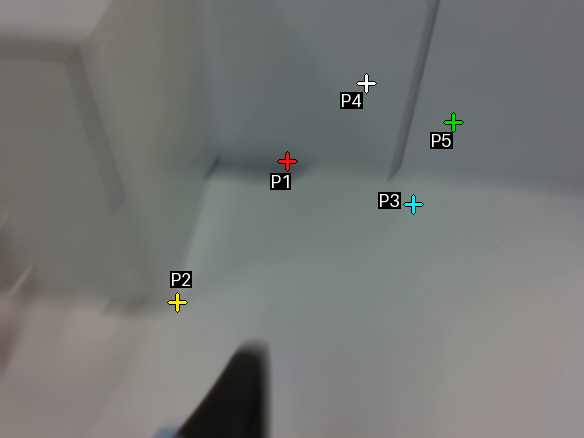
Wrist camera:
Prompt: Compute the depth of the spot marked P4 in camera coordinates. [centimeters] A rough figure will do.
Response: 66 cm

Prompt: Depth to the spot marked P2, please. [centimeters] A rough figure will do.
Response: 62 cm

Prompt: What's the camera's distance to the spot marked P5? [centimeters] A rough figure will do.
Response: 69 cm

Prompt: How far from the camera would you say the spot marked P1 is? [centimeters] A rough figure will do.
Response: 77 cm

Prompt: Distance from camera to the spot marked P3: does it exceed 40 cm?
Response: Yep

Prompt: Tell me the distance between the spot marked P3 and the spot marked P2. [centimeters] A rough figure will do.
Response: 33 cm

